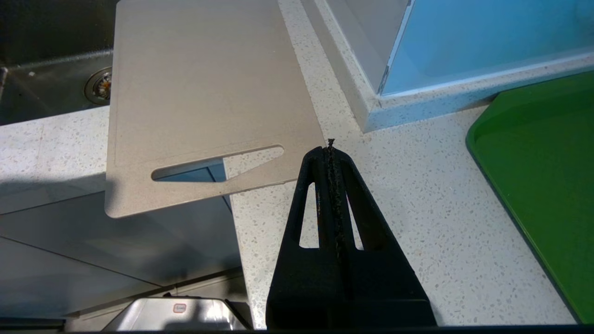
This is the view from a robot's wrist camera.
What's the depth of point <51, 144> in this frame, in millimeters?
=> 365 mm.
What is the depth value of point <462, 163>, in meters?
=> 0.354 m.
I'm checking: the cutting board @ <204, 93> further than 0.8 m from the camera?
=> No.
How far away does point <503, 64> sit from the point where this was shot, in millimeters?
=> 352 mm.
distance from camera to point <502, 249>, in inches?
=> 11.9 in.
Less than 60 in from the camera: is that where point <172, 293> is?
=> Yes.
